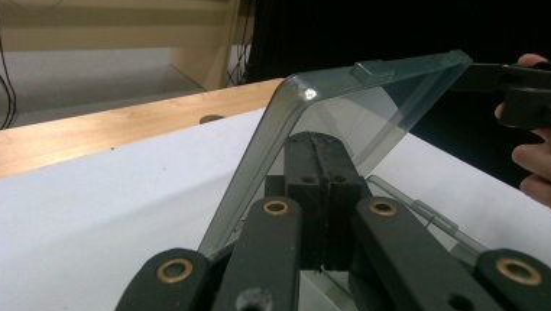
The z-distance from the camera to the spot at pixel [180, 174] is 0.299 metres.
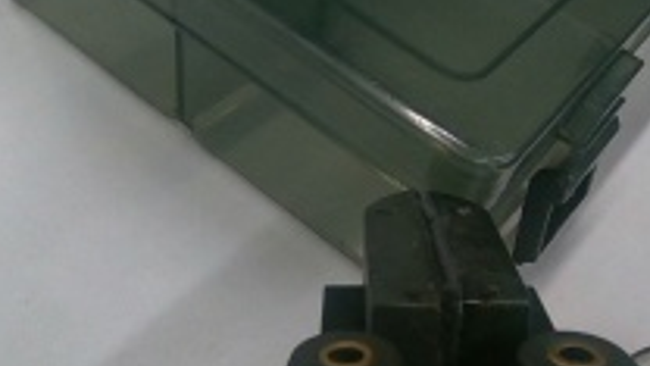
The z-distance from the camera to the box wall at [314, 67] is 0.109 metres.
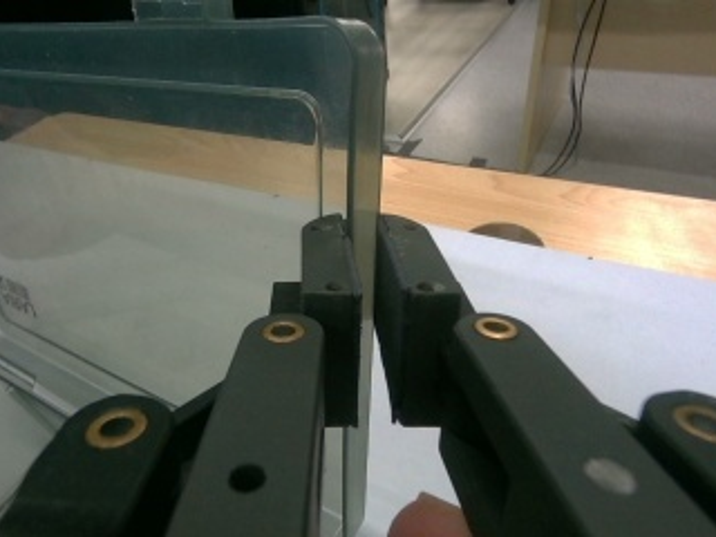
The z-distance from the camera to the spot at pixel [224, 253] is 0.139 metres.
